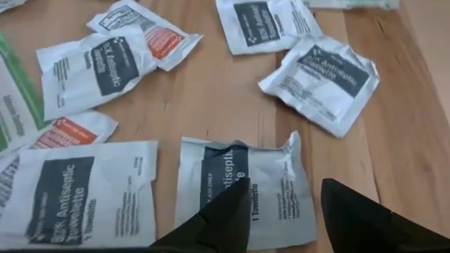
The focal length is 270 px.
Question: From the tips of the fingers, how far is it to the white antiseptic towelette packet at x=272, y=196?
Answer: 8 mm

